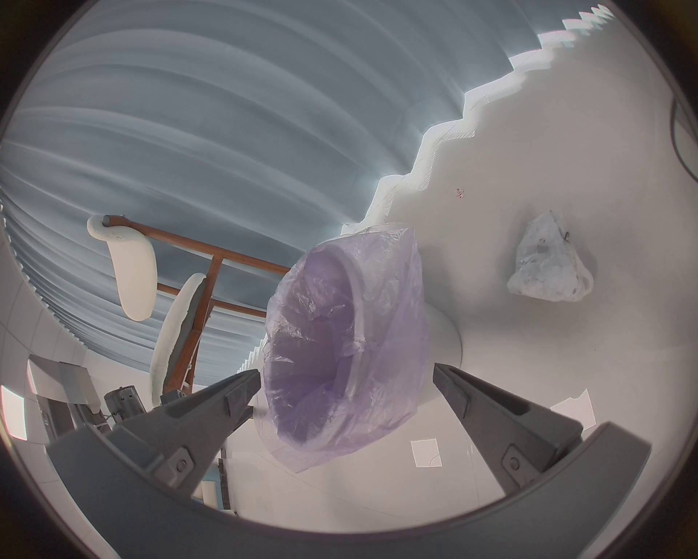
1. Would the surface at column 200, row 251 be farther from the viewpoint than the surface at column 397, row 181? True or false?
False
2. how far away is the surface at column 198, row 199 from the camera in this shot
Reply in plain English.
42.7 centimetres.
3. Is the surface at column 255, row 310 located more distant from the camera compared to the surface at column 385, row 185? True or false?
True
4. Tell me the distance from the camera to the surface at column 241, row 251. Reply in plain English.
Somewhere near 63.5 centimetres.
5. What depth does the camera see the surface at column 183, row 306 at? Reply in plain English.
It's roughly 32.7 centimetres from the lens.
